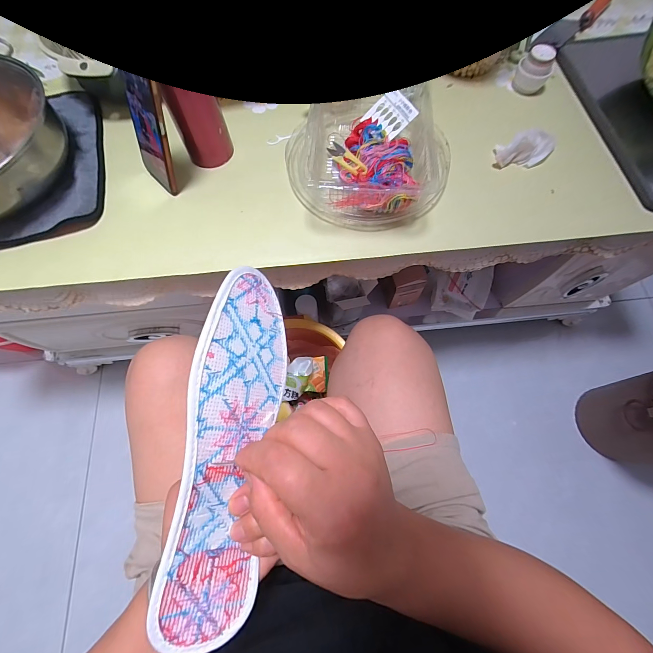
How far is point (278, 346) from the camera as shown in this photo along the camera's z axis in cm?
25.9

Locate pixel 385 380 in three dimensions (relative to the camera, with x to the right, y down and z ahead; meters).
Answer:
(0.083, 0.074, 0.437)

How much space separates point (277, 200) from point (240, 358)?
31.6cm

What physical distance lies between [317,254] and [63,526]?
0.982 meters

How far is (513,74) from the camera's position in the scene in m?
0.528

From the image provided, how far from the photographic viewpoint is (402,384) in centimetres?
43.1

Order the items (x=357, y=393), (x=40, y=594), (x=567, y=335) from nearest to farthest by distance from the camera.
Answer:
(x=357, y=393) < (x=40, y=594) < (x=567, y=335)

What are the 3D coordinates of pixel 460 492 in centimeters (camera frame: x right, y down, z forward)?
(16.2, 20.1, 38.0)

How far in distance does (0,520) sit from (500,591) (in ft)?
3.862

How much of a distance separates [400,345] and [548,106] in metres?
0.466

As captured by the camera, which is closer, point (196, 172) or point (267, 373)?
point (267, 373)

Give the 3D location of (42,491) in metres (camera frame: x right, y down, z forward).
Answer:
(-0.756, 0.439, 0.837)

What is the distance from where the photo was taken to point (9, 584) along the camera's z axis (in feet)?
2.495

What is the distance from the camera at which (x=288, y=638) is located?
0.229 meters

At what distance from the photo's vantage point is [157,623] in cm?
18.2

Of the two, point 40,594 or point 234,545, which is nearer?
point 234,545

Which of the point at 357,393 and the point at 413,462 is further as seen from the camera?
the point at 357,393

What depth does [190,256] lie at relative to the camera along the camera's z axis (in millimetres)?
430

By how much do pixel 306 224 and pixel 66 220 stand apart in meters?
0.335

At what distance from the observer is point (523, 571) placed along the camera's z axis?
22.5 centimetres

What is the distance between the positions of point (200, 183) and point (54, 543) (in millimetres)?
964

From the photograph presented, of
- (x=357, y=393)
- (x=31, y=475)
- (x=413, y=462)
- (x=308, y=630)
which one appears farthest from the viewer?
(x=31, y=475)

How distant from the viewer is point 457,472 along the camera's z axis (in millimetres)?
396
